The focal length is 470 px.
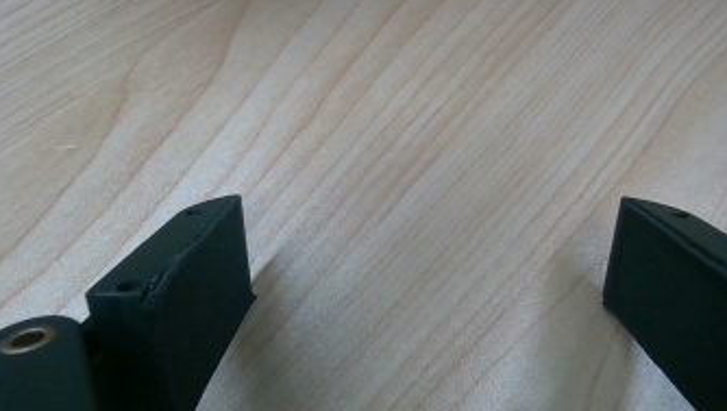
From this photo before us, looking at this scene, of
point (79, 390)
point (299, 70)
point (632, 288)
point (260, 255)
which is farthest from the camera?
point (299, 70)

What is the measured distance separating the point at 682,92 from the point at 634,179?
0.112 feet

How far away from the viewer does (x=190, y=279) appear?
0.236 ft

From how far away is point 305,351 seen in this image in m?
0.099

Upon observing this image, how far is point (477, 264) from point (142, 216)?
0.263ft

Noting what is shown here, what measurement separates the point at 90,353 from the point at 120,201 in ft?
0.206

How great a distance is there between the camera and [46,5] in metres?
0.152

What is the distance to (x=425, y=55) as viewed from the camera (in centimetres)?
13.6

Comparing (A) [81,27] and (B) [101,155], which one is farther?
(A) [81,27]

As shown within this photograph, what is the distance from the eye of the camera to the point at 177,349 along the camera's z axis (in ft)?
0.223

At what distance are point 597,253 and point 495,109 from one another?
46 mm

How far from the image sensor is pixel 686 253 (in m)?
0.070

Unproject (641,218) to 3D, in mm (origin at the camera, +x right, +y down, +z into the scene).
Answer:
(49, 2, 81)

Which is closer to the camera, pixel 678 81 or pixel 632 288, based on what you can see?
pixel 632 288

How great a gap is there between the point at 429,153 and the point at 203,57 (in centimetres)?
7.2

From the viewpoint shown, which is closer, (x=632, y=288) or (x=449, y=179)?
(x=632, y=288)

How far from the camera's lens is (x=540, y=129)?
0.400 ft

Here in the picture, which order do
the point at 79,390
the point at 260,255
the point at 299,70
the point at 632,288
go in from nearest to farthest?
1. the point at 79,390
2. the point at 632,288
3. the point at 260,255
4. the point at 299,70

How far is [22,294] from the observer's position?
108mm

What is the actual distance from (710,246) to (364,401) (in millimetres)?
67

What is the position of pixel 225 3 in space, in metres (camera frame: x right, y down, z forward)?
(-0.042, -0.062, 0.149)

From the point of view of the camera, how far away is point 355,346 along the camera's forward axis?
0.323 ft

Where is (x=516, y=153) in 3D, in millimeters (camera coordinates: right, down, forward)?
(39, -13, 119)
